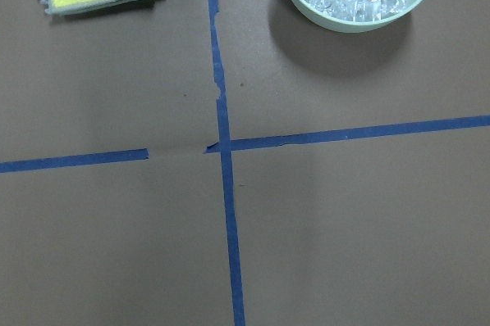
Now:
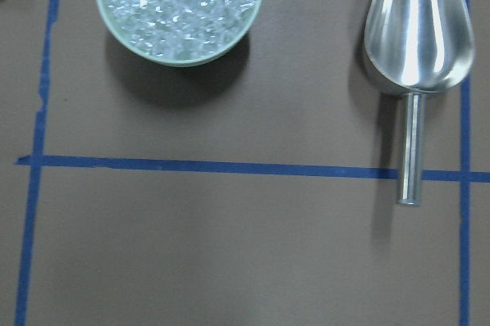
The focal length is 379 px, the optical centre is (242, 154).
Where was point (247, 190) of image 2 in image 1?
[436, 146]
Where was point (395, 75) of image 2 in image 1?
out of view
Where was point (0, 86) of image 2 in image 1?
[177, 81]
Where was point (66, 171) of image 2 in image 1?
[254, 153]
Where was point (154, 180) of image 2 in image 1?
[342, 149]
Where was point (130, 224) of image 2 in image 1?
[327, 195]
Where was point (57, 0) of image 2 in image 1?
out of view
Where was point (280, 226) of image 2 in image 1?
[476, 177]
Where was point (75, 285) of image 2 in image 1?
[284, 263]
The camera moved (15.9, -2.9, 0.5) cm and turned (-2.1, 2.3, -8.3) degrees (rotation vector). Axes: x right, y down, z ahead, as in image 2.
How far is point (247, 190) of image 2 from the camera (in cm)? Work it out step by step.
In image 1: (436, 146)
Lens distortion: small
With the camera's turn undone = (436, 146) rotated by (2.1, -2.3, 8.3) degrees = (417, 159)
Parallax in x = 417 − 247 = 170 px
Pixels from centre = 417 − 242 = 175 px
Depth = (focal length × move right − pixels from centre × move ahead) ÷ parallax = (379 × 15.9 − 175 × 0.5) ÷ 170 = (6026.1 − 87.5) ÷ 170 = 5938.6 ÷ 170 = 34.9 cm
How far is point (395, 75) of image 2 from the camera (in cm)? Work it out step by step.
In image 1: out of view, so can't triangulate
Depth ≈ 33.7 cm
